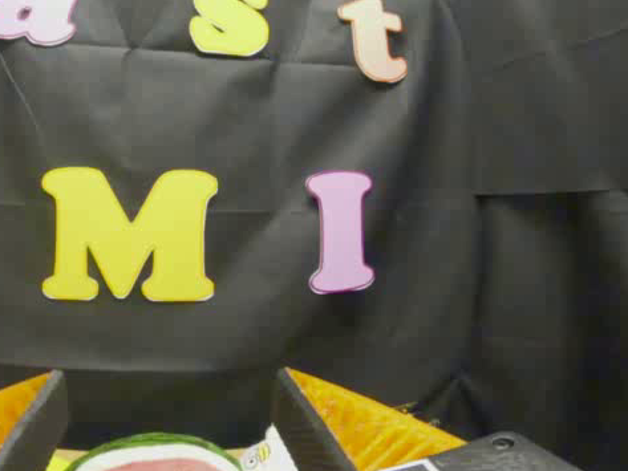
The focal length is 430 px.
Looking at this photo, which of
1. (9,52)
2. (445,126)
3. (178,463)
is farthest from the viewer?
(445,126)

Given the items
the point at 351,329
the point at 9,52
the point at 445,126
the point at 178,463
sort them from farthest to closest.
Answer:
the point at 445,126
the point at 351,329
the point at 9,52
the point at 178,463

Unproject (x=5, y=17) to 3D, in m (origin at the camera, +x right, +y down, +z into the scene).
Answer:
(-0.671, -0.573, 0.662)

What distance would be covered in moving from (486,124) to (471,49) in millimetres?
280

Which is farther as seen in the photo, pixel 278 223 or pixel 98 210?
pixel 278 223

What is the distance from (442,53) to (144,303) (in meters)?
1.13

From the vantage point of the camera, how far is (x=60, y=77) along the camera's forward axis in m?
0.72

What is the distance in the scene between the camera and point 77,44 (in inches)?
29.17

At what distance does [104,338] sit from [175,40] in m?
0.77

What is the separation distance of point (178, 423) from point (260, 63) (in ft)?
3.14

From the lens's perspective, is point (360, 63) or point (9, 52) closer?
point (9, 52)

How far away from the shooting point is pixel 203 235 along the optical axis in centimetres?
85.9

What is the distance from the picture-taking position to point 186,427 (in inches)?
32.24

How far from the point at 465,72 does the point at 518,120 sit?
10.45 inches

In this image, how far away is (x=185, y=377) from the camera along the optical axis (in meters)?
0.82

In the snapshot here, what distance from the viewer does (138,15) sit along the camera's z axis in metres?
0.80

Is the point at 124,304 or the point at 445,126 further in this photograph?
the point at 445,126

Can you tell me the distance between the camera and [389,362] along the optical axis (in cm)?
105.8

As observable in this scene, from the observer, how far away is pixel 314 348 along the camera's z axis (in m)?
0.96

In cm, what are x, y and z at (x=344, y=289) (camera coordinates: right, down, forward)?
(7.6, 14.5, 99.5)

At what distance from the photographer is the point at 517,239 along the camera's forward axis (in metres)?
1.08

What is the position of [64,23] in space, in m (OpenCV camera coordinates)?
(-0.535, -0.553, 0.729)

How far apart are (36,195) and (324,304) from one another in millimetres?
680
